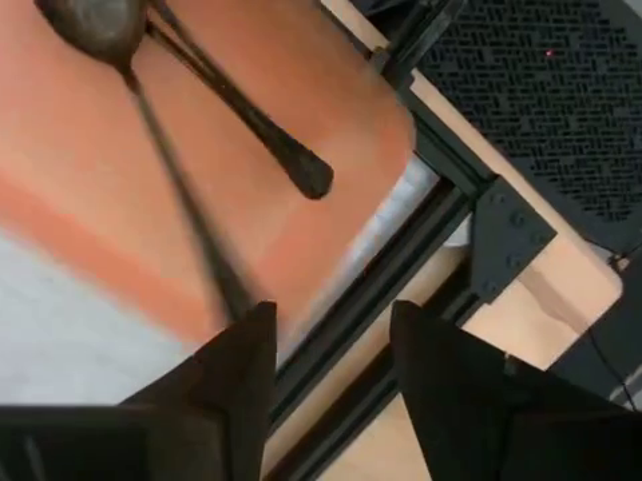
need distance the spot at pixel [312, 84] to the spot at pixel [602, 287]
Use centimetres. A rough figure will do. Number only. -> 27
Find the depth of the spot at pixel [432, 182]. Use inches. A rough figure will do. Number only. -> 10
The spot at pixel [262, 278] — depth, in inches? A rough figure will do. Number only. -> 10
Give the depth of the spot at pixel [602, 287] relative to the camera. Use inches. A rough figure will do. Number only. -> 13
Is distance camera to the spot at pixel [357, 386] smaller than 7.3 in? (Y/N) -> N
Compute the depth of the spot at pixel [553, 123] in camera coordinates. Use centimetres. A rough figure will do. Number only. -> 60
